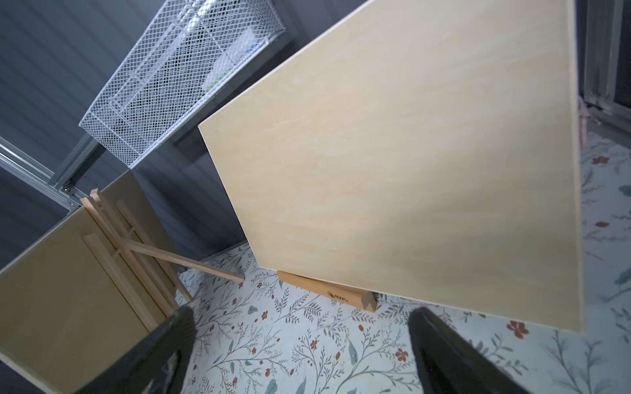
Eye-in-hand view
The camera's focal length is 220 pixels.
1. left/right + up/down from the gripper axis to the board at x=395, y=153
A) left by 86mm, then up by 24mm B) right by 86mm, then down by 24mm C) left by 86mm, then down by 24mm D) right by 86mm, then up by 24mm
D
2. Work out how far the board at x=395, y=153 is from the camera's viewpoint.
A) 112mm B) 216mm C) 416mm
B
